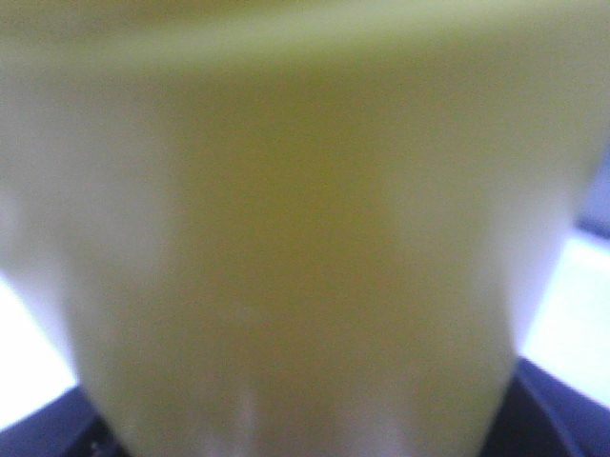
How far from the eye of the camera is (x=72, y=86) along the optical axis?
0.371 feet

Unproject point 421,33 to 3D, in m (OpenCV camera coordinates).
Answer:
(0.029, -0.045, 0.116)

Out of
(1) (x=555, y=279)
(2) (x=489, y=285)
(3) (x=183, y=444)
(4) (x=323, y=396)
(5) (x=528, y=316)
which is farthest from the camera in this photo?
(1) (x=555, y=279)

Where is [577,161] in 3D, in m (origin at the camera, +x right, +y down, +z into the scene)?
(0.103, -0.021, 0.178)

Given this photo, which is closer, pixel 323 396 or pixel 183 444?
pixel 183 444

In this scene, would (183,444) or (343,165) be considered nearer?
(183,444)

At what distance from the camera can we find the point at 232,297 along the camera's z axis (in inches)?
4.26

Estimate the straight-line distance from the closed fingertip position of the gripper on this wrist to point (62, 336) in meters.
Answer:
0.068

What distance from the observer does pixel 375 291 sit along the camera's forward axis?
0.112 metres

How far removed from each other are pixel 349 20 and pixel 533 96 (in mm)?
55

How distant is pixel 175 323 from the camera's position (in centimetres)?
10.8

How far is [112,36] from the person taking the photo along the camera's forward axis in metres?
0.120

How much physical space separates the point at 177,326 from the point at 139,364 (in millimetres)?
13

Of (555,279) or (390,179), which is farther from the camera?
(555,279)

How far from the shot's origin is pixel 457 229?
123mm

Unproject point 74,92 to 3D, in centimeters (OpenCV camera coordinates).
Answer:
(-5.4, -3.0, 11.3)

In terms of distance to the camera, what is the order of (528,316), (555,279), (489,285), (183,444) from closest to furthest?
(183,444) < (489,285) < (528,316) < (555,279)

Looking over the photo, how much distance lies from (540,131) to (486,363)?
69 millimetres

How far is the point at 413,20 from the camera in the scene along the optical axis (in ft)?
0.408

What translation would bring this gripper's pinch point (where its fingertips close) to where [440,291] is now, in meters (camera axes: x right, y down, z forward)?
(0.032, -0.013, 0.003)

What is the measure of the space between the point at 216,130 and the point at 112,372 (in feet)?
0.204

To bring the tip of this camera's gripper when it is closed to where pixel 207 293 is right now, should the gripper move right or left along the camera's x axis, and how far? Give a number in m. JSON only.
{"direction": "left", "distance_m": 0.025}

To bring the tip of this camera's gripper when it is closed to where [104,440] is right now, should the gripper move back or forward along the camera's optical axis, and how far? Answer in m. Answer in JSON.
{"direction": "back", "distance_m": 0.027}

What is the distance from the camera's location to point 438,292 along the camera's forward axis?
0.393ft

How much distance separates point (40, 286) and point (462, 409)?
11.7cm

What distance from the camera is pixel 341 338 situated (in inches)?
4.31

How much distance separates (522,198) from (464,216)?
0.105ft
